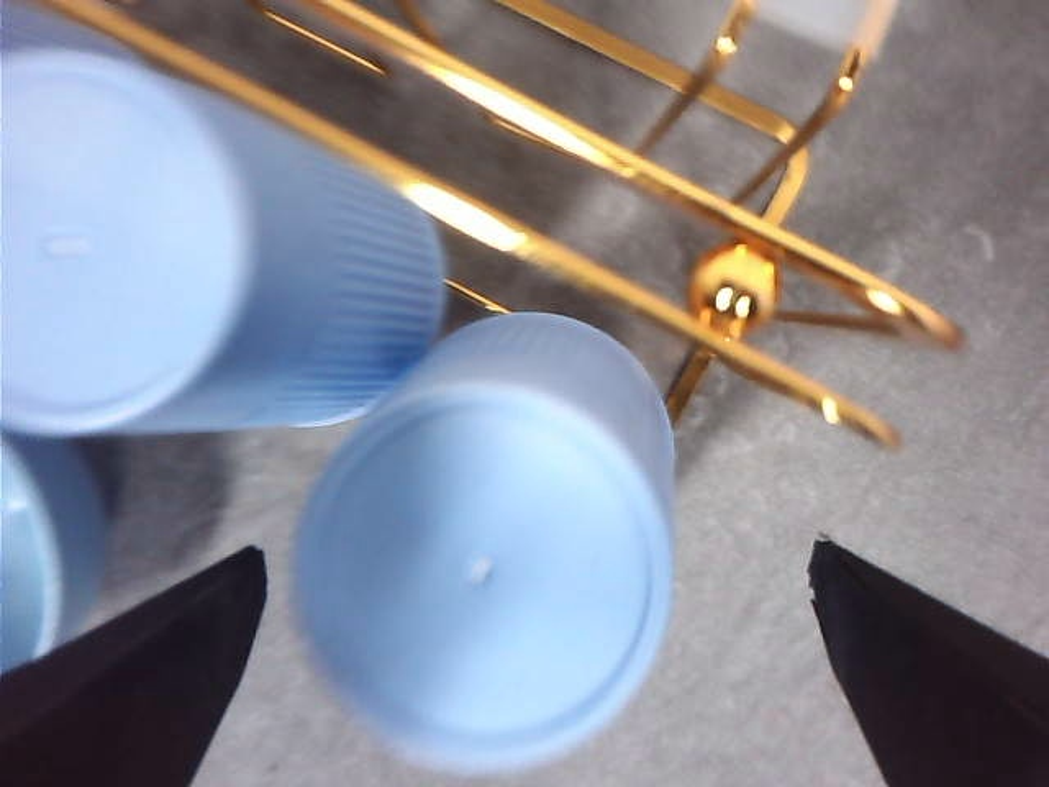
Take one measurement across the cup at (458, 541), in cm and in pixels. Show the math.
Actual size ≈ 5.4 cm
Edges: (299, 539), (671, 545)
Apparent size = sqrt((671 - 299)^2 + (545 - 539)^2) = 372 px
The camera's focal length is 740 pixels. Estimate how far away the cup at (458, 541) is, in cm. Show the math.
Depth = focal length * actual size / apparent size = 740 * 5.4 / 372 = 10.7 cm
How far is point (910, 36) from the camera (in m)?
0.220
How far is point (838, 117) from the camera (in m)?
0.226
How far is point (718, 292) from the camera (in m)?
0.232
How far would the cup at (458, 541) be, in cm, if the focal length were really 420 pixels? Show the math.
Depth = focal length * actual size / apparent size = 420 * 5.4 / 372 = 6.1 cm
